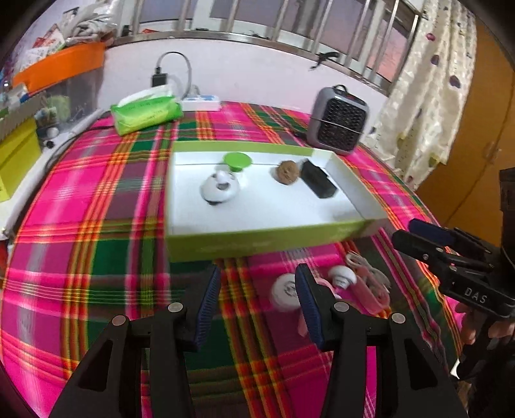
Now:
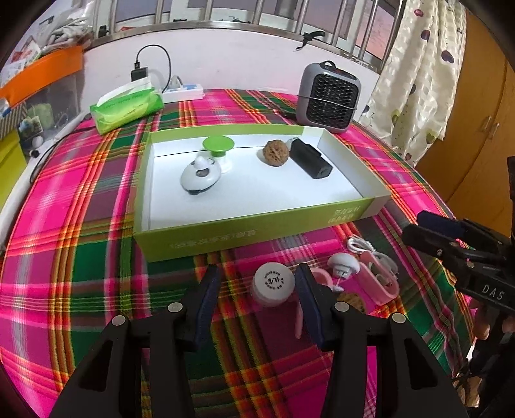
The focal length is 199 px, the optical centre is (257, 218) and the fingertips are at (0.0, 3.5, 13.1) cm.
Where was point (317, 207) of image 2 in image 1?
[321, 225]
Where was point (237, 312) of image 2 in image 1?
[250, 311]
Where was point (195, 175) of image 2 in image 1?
[215, 188]
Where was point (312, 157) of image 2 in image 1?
[320, 178]
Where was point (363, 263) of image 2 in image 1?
[359, 276]
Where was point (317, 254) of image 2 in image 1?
[319, 266]
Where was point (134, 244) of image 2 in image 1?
[156, 245]
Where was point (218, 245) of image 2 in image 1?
[235, 253]
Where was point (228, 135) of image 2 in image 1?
[245, 152]
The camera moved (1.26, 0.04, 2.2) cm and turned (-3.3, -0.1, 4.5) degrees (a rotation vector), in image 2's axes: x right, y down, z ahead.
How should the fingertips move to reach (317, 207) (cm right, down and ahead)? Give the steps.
In image 1: (321, 225)
Lens distortion: small
With the camera's turn undone = (321, 225) rotated by (3.3, 0.1, -4.5) degrees = (321, 208)
Shift in x = 321 - 317 = 4 px, too small to triangulate
Depth by eye ≈ 14.4 cm
Right of the camera ≈ 4.5 cm
Down from the camera ≈ -0.8 cm
From the fingertips = (right, down, depth) - fingertips = (4.5, -0.8, 14.4) - (0.0, 3.5, 13.1) = (4.5, -4.3, 1.3) cm
Between the fingers? no
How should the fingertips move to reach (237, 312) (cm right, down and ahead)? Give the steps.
In image 1: (250, 311)
Lens distortion: too large to triangulate
Depth by eye ≈ 12.0 cm
Right of the camera ≈ -1.3 cm
Down from the camera ≈ 6.2 cm
From the fingertips = (right, down, depth) - fingertips = (-1.3, 6.2, 12.0) - (0.0, 3.5, 13.1) = (-1.3, 2.7, -1.1) cm
Between the fingers? no
